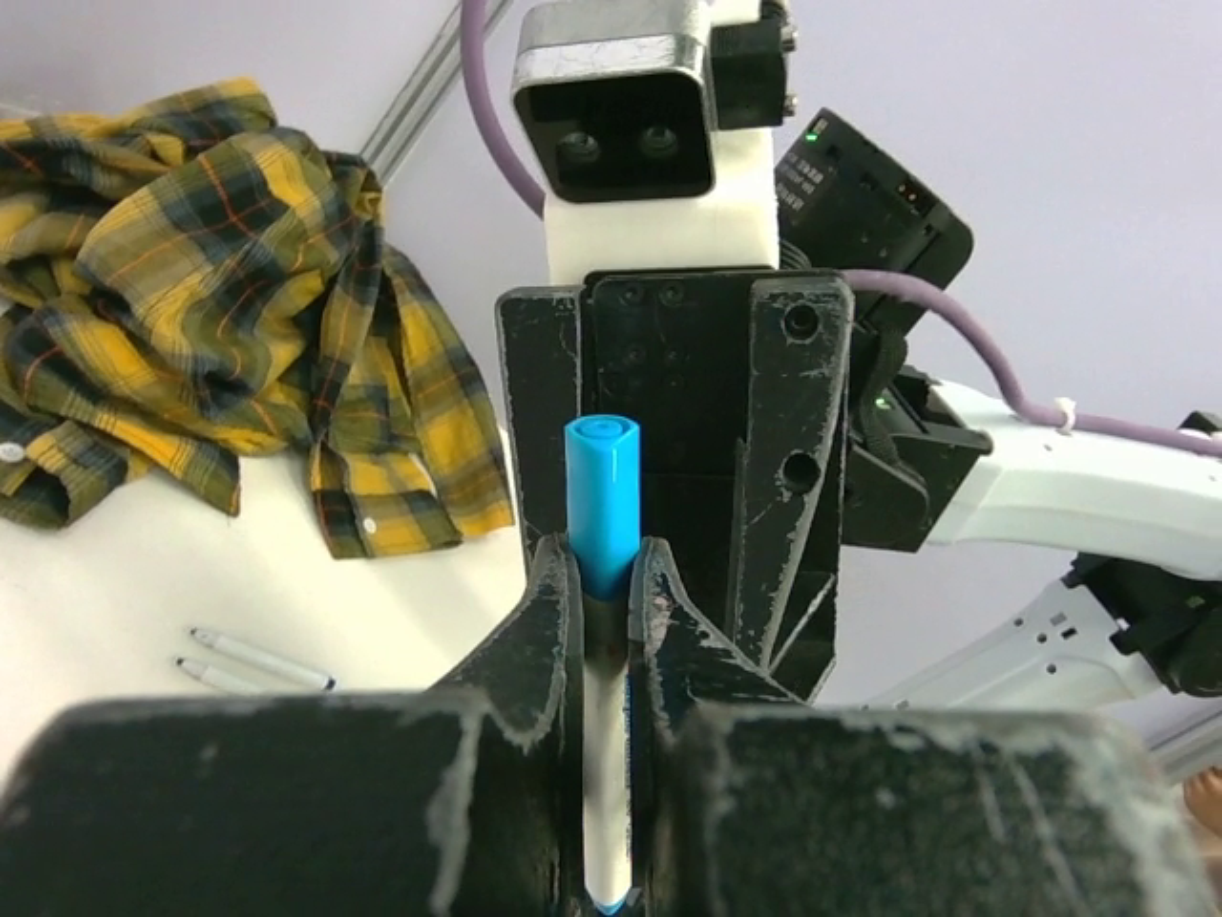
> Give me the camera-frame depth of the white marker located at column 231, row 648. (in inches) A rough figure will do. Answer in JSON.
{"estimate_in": 16}
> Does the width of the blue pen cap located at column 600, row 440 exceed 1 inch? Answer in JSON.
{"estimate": false}
